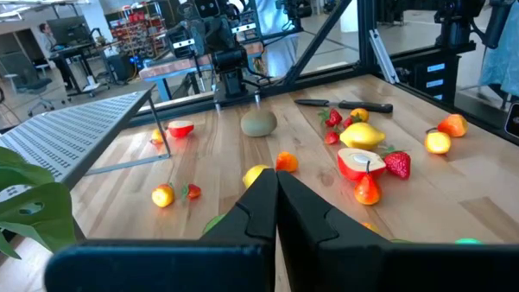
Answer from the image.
tool tip to the fruit near [362, 136] - 0.34 meters.
measured fingertip distance to the strawberry near [396, 159] - 0.30 meters.
